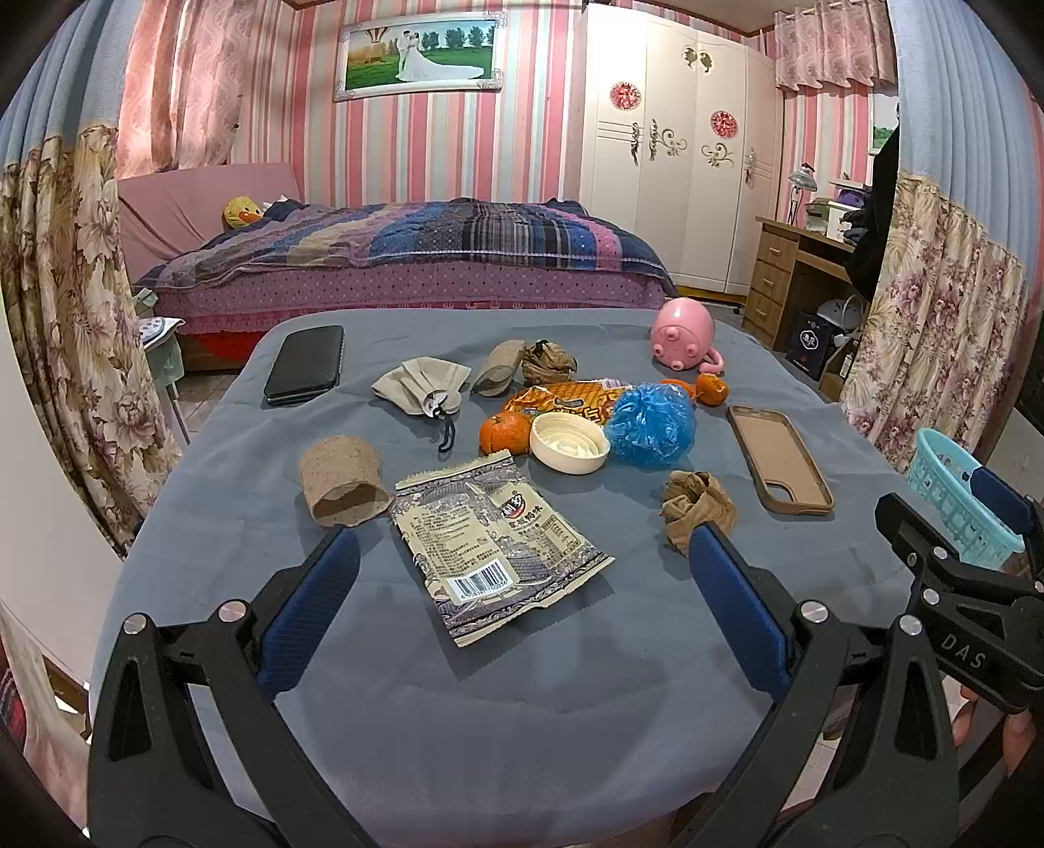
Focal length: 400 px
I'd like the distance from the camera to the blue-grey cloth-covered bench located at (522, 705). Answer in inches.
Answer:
Close to 6.0 inches.
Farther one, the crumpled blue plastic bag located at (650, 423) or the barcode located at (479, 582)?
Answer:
The crumpled blue plastic bag, I'd say.
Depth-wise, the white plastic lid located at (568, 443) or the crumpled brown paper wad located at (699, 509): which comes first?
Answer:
The crumpled brown paper wad is nearer the lens.
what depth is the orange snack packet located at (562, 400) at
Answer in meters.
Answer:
I'd estimate 0.365 meters.
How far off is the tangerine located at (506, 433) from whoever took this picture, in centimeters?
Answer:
It's roughly 30.3 centimeters from the lens.
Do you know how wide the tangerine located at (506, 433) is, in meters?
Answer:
I'd put it at 0.038 meters.
